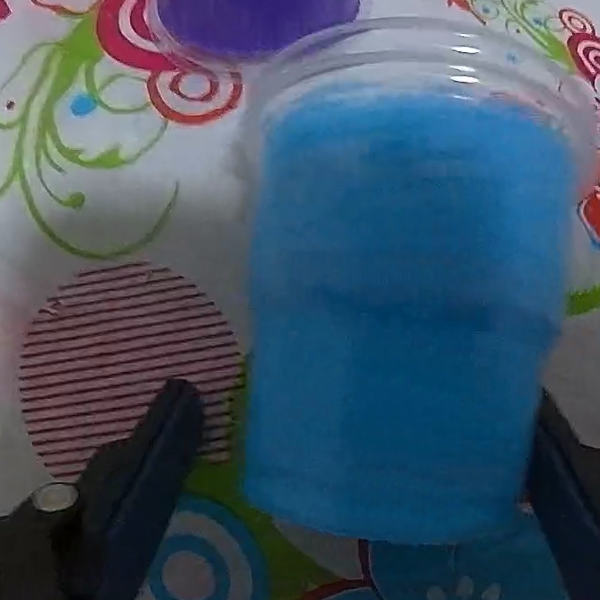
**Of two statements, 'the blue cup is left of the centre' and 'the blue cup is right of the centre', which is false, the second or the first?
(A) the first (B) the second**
(A)

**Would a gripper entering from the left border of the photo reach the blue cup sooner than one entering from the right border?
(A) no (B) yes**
(A)

